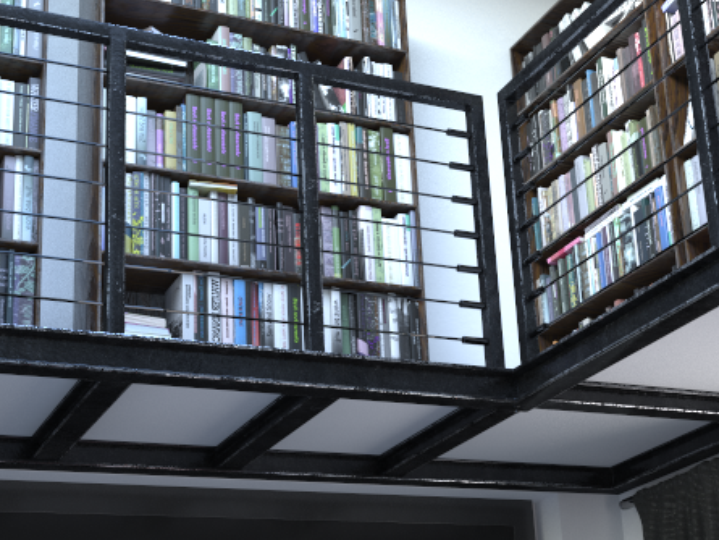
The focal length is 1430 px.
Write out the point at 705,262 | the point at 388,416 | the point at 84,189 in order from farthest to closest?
the point at 84,189 > the point at 388,416 > the point at 705,262

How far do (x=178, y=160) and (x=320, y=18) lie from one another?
2.57 feet

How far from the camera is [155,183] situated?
4.34m

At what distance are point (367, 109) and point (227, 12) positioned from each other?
1.78 ft

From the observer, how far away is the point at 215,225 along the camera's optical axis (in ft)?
14.3

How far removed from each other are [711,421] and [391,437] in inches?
37.9

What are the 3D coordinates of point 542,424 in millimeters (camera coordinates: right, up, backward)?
(553, -468, -4298)

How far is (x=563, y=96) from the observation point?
5.21 m

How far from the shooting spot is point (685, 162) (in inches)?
172

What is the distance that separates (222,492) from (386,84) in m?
1.39

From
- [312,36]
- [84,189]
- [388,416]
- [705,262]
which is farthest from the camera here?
[312,36]

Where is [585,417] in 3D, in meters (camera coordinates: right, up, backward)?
(0.68, -0.45, -4.26)

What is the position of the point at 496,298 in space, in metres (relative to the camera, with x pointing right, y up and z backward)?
(0.38, -0.08, -3.90)

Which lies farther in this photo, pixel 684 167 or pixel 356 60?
pixel 356 60

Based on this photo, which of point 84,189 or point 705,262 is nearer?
point 705,262

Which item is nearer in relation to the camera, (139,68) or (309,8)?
(139,68)

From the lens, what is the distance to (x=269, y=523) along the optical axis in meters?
4.52

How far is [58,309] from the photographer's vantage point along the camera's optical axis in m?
4.38

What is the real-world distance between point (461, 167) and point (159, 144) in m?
0.96

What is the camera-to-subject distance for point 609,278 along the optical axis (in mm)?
4651

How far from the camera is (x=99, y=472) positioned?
167 inches

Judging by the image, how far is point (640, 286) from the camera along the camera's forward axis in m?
4.63

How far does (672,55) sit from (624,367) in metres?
1.21
